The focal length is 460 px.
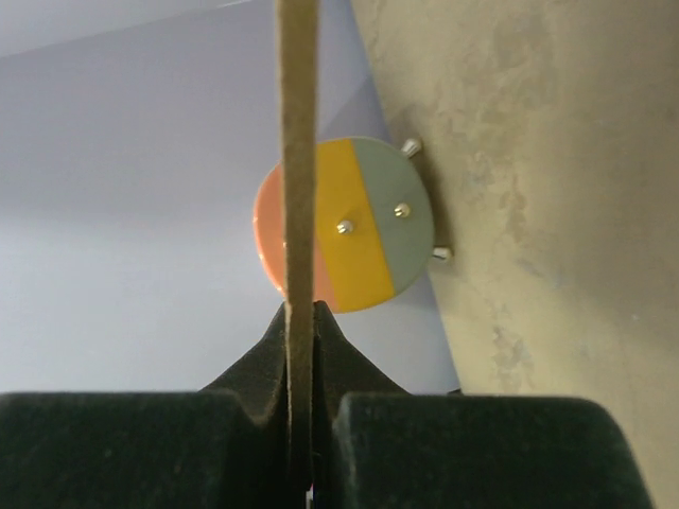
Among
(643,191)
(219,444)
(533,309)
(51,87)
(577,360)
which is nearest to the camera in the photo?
(219,444)

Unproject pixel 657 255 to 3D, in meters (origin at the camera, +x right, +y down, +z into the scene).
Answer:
(0.218, 0.001, 0.329)

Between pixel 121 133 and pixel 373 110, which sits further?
pixel 373 110

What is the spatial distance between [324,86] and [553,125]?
0.465m

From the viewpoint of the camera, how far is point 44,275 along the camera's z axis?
0.682 metres

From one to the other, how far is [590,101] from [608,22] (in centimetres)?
5.3

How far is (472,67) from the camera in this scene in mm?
470

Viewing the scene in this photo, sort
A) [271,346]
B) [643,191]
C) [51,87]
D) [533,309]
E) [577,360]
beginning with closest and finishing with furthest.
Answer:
1. [271,346]
2. [643,191]
3. [577,360]
4. [533,309]
5. [51,87]

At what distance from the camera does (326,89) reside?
2.528 ft

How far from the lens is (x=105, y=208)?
69.7 centimetres

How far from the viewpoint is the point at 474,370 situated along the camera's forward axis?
27.70 inches

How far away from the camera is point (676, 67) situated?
10.98 inches

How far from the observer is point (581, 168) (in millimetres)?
372

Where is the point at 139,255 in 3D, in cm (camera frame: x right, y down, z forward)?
(-31.7, 0.1, 70.8)

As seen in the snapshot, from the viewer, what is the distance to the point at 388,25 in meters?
0.622

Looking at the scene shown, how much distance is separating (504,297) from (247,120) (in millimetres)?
472

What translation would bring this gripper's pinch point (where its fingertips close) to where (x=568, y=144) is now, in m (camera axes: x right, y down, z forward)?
(0.192, -0.105, 0.229)

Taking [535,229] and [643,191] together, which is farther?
[535,229]

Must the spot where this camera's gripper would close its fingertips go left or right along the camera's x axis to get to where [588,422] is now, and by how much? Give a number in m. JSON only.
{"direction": "right", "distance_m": 0.029}

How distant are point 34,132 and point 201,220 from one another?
11.20 inches

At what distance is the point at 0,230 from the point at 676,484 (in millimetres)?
869

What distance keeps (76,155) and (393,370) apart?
624 mm

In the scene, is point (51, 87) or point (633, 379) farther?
point (51, 87)

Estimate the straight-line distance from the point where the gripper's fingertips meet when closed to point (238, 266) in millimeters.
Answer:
612

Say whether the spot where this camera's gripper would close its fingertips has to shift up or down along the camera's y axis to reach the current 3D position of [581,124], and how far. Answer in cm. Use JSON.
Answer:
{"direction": "up", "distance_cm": 11.5}

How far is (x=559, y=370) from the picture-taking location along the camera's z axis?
48.8cm

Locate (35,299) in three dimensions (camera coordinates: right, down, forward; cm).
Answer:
(-47.3, 7.0, 68.1)
